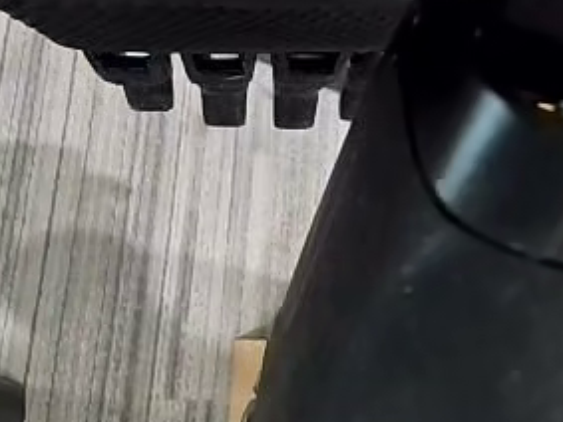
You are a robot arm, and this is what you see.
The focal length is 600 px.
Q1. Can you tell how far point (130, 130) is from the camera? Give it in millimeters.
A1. Around 609 millimeters.

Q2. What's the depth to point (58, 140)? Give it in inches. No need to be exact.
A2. Looks like 23 inches.

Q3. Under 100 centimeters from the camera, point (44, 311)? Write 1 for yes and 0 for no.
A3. 1

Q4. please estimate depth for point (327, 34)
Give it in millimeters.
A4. 76 millimeters from the camera.

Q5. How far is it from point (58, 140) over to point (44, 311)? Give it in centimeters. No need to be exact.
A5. 16 centimeters

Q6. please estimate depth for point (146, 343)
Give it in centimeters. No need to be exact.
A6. Maybe 60 centimeters.

